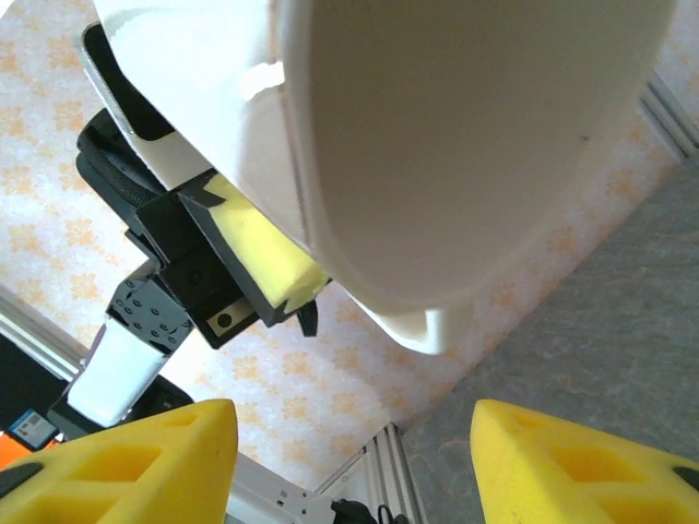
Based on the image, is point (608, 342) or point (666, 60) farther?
point (666, 60)

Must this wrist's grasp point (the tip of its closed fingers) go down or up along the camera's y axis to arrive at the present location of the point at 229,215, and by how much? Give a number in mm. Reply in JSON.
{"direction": "up", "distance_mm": 48}

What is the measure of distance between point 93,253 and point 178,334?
525 millimetres

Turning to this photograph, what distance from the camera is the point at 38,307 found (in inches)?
29.28

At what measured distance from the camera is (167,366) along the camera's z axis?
0.785 meters

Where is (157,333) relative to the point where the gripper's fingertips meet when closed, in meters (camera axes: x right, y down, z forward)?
(-0.149, 0.022, 0.228)

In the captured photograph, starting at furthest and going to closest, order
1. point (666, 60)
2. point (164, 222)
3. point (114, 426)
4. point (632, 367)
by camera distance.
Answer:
point (666, 60)
point (632, 367)
point (114, 426)
point (164, 222)

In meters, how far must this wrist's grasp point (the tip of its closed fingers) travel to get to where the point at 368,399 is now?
0.769

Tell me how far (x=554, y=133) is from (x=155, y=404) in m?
0.480

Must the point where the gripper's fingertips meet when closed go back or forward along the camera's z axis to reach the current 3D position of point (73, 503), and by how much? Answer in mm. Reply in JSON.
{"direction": "back", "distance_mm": 36}

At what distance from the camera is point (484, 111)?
0.093 m

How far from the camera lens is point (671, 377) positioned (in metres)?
0.464

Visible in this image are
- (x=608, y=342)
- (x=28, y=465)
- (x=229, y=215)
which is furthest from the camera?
(x=608, y=342)

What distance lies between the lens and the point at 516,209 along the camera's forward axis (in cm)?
9.3

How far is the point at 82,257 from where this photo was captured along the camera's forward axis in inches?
28.66

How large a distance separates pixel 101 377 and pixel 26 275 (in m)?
0.490

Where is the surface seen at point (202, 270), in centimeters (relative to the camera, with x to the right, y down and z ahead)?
(-6.3, 0.5, 17.8)

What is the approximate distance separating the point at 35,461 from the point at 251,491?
17.94 inches

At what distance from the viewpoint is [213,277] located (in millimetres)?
180

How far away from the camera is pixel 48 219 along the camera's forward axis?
71.0 cm

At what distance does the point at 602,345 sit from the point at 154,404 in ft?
1.838

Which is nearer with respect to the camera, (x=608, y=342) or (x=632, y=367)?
(x=632, y=367)

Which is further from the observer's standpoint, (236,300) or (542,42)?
(236,300)

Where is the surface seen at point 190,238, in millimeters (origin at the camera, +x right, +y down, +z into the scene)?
(-67, -8, 174)

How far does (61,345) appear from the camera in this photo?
2.487 feet

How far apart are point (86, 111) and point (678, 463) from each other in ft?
2.681

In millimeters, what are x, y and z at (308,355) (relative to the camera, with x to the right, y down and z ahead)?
(-84, 180, 794)
